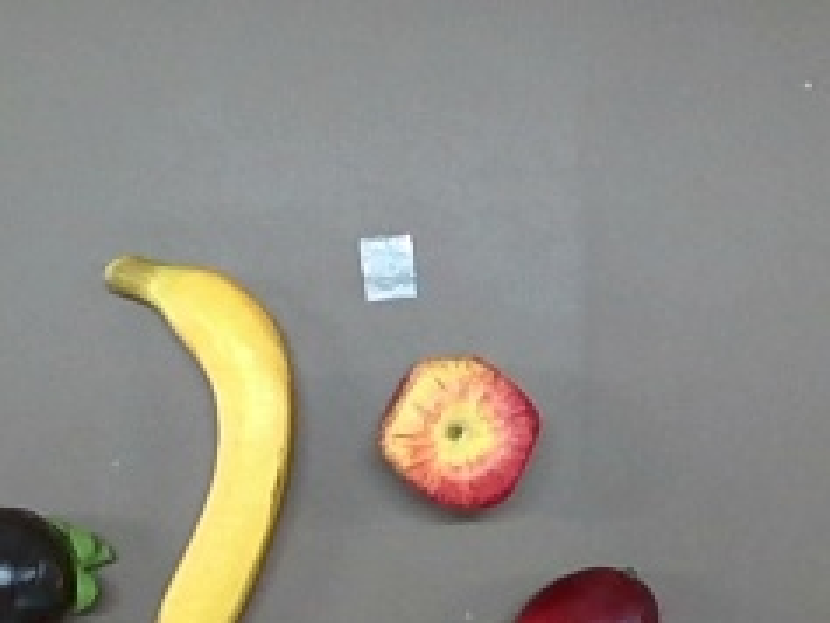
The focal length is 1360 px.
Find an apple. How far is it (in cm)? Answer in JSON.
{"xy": [460, 425], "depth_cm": 58.3}
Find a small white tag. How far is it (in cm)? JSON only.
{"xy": [390, 267], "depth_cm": 63.8}
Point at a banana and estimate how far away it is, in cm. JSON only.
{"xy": [218, 320], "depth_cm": 60.7}
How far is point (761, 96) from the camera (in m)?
0.641
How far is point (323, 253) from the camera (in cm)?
63.6
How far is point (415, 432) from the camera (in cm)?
58.2
